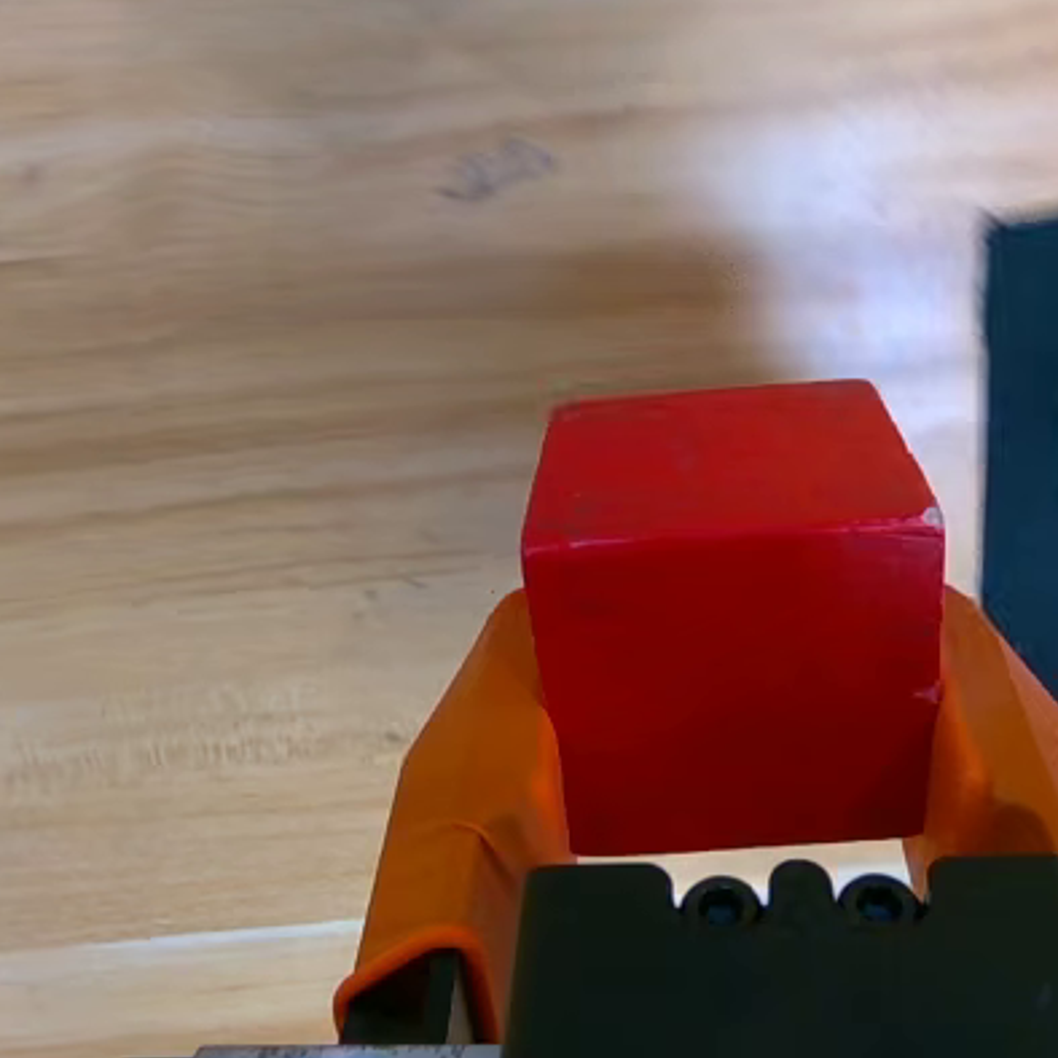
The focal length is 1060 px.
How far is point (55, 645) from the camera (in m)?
0.194
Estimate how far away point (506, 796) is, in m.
0.099
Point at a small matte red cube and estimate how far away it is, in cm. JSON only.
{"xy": [734, 549], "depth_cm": 9.8}
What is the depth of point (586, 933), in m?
0.073
